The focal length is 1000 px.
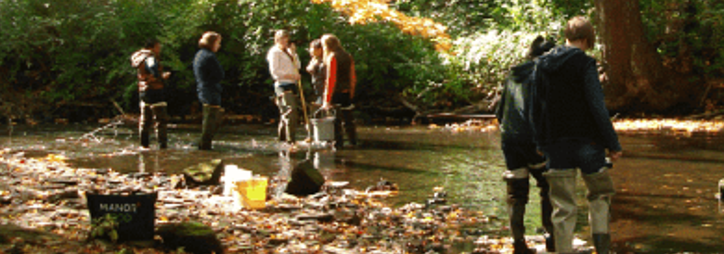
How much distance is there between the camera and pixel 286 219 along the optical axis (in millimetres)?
8880

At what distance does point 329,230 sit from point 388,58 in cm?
1523

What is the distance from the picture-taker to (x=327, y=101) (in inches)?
573

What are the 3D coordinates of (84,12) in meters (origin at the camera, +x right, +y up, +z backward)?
(-6.49, 2.72, -24.21)

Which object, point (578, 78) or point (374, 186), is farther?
point (374, 186)

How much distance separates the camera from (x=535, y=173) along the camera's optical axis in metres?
7.20

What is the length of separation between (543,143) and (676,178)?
5244 mm

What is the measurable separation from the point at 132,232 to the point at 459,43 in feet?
52.2

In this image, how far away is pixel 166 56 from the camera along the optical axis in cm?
2337

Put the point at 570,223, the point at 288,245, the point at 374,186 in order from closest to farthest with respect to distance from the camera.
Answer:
the point at 570,223 < the point at 288,245 < the point at 374,186

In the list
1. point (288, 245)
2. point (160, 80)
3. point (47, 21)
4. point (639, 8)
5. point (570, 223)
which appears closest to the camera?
point (570, 223)

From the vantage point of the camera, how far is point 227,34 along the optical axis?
2422 cm

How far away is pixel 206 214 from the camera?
9103 mm

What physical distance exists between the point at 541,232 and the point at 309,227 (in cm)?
195

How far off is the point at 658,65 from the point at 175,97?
11424mm

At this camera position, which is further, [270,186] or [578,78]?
[270,186]

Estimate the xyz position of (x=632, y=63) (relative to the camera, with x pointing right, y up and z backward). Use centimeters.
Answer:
(551, 128, -2007)

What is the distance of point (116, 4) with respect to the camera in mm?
24101

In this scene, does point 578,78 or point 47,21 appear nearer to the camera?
point 578,78

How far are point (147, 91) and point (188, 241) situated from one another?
321 inches

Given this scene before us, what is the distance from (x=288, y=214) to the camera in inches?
361

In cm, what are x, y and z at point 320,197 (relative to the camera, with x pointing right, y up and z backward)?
(-41, -71, -1019)

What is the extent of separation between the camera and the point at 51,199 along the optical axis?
9517mm
